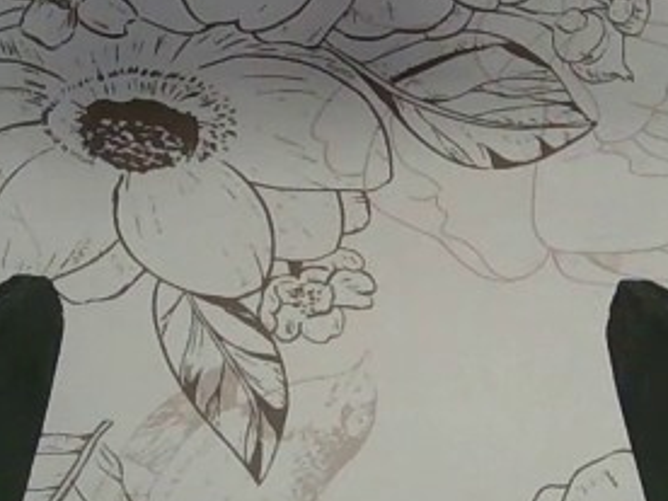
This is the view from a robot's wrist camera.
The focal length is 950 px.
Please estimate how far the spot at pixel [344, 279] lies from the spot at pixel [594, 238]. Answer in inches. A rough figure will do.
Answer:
2 inches
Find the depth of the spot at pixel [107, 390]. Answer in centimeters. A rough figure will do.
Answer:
20 centimeters
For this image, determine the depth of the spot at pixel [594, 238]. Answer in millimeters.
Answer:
206 millimeters
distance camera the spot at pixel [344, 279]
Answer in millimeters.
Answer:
202 millimeters
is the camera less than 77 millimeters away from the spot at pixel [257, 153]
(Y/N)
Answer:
N
